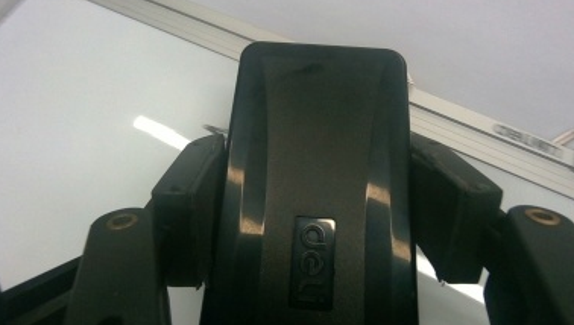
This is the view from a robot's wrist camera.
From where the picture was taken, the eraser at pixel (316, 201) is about 7.7 centimetres away.
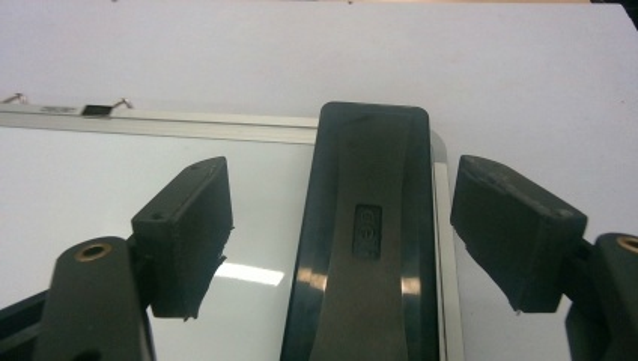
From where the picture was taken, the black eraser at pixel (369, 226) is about 12.3 centimetres away.
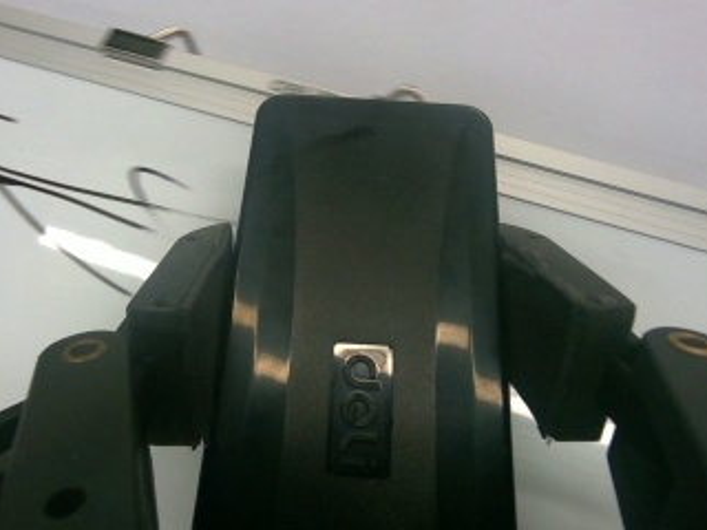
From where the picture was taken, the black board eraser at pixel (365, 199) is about 8.6 centimetres away.
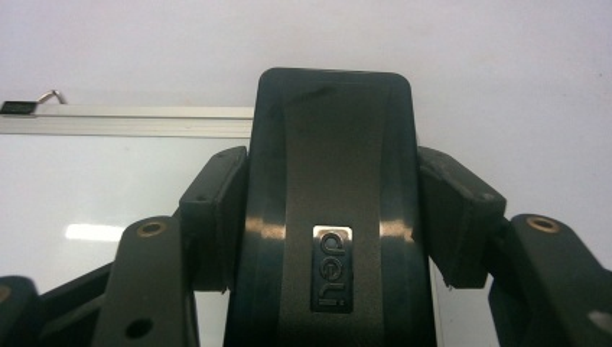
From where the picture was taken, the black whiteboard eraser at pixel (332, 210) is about 7.8 centimetres away.
